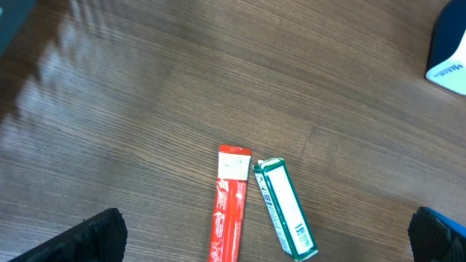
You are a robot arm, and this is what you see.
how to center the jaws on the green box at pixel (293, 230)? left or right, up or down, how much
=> The offset is 23 mm to the right and 137 mm down.
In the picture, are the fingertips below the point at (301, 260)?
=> No.
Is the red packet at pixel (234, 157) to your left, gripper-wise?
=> Yes.
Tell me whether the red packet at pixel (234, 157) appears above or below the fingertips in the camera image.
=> The red packet at pixel (234, 157) appears above the fingertips in the camera image.
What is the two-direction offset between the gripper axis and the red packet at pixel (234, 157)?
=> In the end effector's frame, pointing the fingers straight at the red packet at pixel (234, 157) calls for a shift of 34 mm to the left and 87 mm down.
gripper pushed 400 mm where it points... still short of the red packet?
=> No.
